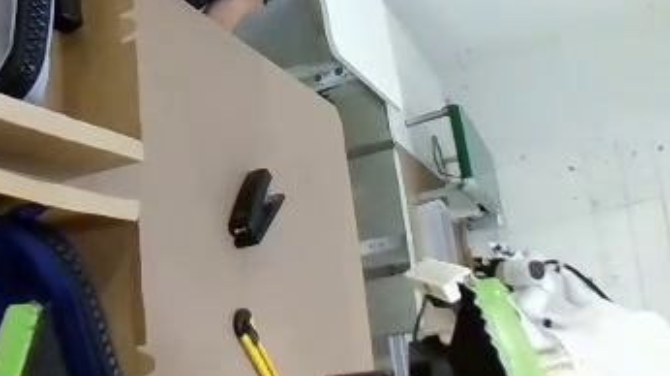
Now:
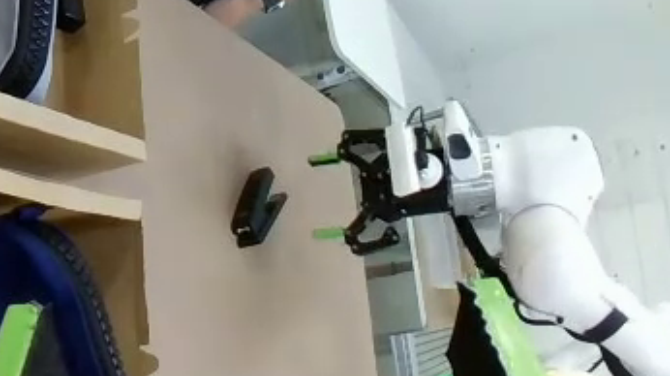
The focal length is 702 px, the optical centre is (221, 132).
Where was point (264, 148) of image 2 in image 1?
[261, 149]
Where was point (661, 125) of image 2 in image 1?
[659, 125]
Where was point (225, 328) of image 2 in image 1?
[223, 329]
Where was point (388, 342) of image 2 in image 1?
[386, 343]
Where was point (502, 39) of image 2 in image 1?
[500, 40]
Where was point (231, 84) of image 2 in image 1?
[228, 85]
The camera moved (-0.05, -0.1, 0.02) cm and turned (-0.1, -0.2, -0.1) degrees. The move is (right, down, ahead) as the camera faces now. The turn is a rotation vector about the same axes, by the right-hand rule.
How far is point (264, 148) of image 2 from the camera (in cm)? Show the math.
Same point in image 1: (261, 149)
Lens distortion: small
Corrected for the turn = (261, 149) rotated by (0.1, 0.2, 0.1) degrees = (263, 148)
Shift in x = 263 - 264 = -1 px, too small to triangulate
Estimated depth ≈ 96.3 cm
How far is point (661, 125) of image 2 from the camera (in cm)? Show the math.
Same point in image 1: (659, 125)
Lens distortion: too large to triangulate
Estimated depth ≈ 288.1 cm
